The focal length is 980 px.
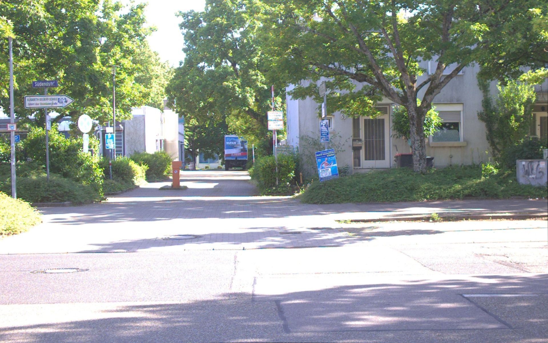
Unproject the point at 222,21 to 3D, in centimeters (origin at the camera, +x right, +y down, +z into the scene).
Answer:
(-294, -865, 5799)

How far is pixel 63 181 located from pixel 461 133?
1703cm

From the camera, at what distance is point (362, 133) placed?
37582 mm

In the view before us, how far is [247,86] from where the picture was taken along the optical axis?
6094cm

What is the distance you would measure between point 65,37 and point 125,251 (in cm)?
1343

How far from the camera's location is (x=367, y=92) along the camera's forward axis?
37.4m

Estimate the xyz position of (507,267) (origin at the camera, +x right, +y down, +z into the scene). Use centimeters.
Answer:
(310, 130, 1286)

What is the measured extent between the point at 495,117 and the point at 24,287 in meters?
28.6

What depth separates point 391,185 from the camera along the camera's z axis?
87.8ft

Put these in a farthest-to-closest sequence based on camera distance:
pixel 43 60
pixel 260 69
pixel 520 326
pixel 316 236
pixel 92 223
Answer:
pixel 260 69 → pixel 43 60 → pixel 92 223 → pixel 316 236 → pixel 520 326

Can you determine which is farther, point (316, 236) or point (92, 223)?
point (92, 223)

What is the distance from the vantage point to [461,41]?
27431mm

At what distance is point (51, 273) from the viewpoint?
12.8 meters

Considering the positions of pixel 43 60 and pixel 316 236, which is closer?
pixel 316 236

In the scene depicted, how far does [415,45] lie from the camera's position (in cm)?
3028

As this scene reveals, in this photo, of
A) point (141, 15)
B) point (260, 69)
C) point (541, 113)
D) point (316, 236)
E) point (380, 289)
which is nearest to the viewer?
point (380, 289)

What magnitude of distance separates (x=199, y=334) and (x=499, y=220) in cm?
1432

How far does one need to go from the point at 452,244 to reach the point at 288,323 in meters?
8.65

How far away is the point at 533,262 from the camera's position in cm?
1347

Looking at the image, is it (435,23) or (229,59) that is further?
(229,59)

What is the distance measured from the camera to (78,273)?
1269 centimetres

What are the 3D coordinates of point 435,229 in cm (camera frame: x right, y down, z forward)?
(329, 122, 1967)

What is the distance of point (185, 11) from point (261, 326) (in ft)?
177
